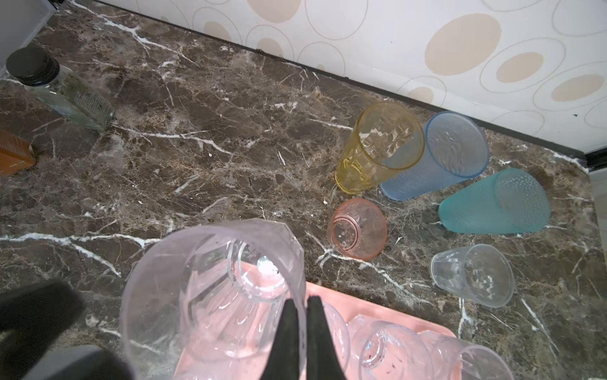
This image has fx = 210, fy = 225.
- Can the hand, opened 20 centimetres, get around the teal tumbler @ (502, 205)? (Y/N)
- Y
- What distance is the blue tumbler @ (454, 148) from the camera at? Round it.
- 27 centimetres
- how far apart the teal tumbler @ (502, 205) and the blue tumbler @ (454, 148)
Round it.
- 9 centimetres
